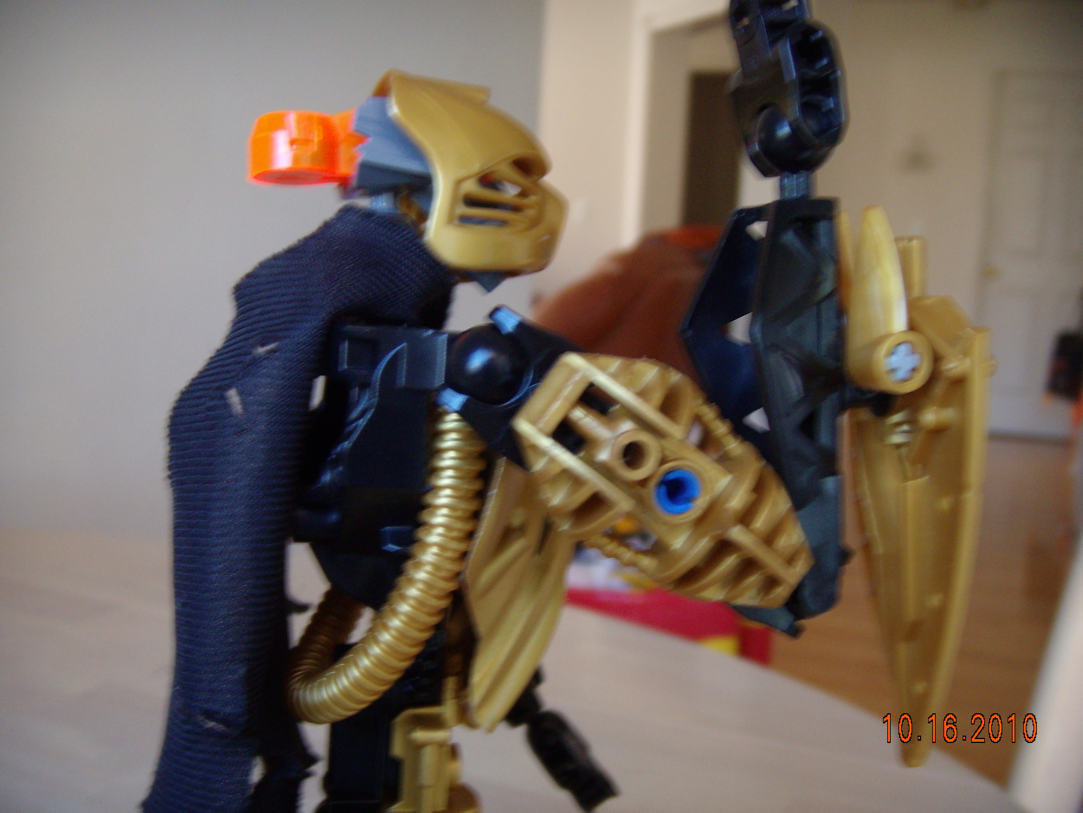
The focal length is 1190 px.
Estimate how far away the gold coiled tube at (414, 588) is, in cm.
17.0
